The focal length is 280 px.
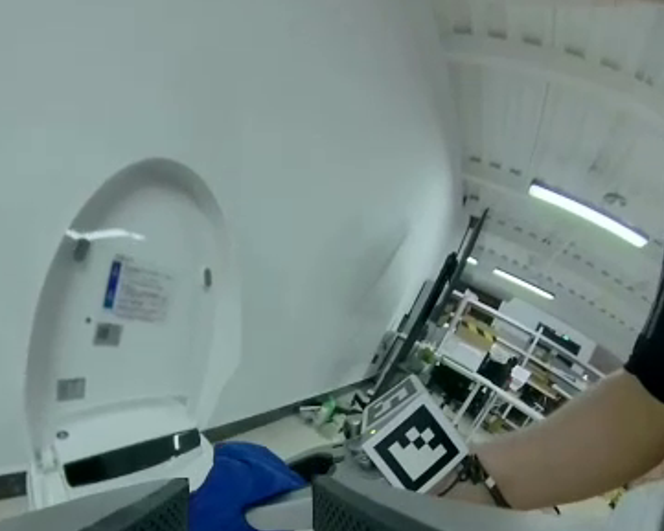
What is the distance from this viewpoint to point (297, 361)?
4.486ft

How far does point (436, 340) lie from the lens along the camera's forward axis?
2.583 meters

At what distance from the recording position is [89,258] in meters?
0.304

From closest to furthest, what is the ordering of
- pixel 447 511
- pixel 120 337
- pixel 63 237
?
pixel 447 511 → pixel 63 237 → pixel 120 337

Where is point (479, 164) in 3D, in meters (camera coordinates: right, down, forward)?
(1.508, -1.063, 2.901)

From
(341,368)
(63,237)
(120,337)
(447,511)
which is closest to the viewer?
(447,511)

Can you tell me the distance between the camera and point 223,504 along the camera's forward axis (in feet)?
0.524

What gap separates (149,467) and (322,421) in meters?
1.492

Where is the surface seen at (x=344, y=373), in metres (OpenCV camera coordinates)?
(0.123, 0.807, 2.026)

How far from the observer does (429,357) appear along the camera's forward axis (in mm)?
1991

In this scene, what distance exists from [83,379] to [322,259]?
3.420 feet

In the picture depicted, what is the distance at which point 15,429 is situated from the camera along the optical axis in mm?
316

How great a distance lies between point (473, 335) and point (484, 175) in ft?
5.220

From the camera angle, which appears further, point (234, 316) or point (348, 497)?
point (234, 316)

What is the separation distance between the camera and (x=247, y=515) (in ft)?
0.521

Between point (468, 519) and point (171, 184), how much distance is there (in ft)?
1.686

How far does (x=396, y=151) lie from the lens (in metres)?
1.546

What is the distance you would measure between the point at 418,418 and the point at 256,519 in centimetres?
15.4

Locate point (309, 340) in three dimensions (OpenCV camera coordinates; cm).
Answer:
(-10.5, 38.4, 140.2)

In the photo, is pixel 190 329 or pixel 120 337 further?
pixel 190 329

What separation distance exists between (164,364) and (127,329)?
117 millimetres

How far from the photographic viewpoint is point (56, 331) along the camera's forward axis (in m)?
0.257
